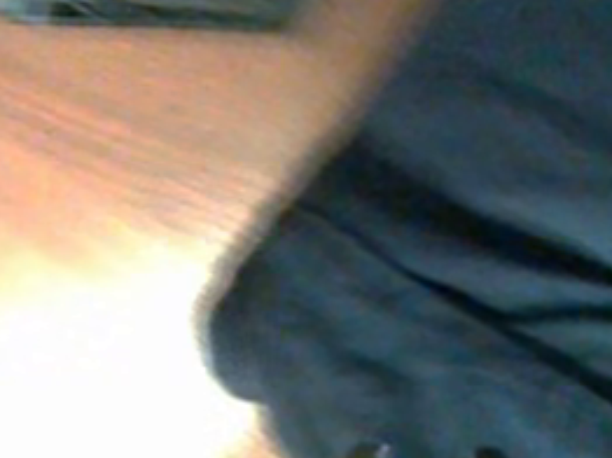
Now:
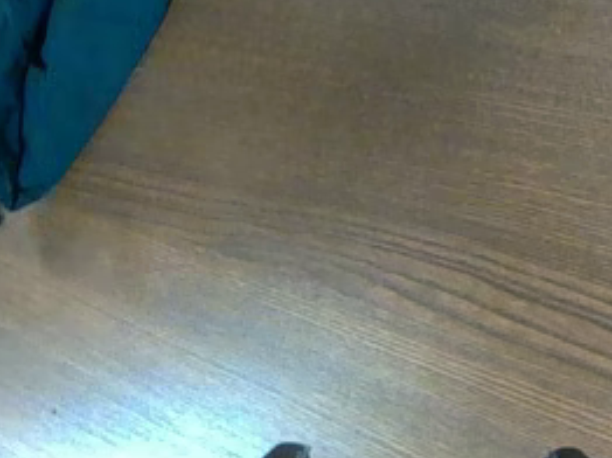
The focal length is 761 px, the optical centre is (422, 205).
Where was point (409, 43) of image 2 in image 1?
out of view
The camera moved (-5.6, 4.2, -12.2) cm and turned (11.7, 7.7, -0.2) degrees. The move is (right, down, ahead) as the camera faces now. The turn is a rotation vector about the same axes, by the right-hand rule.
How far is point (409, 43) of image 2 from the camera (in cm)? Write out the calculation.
In image 1: out of view, so can't triangulate
Depth ≈ 40.5 cm
